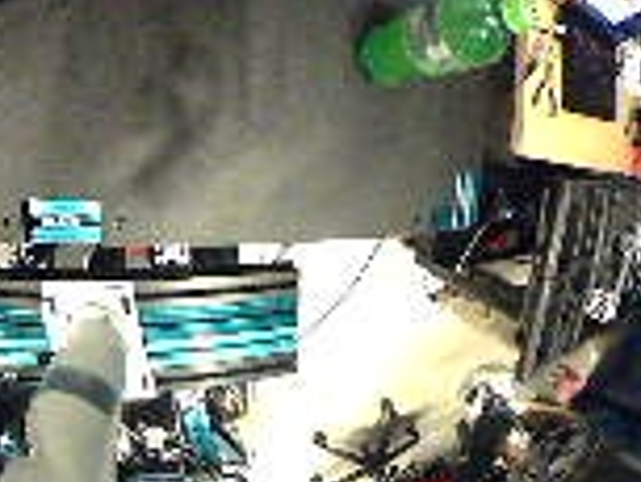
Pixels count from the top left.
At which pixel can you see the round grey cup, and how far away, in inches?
I don't see a round grey cup.
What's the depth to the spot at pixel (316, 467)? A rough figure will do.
The distance between the camera and the spot at pixel (316, 467) comes out to 68 inches.
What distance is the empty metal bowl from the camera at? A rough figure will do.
I can't spot any empty metal bowl.
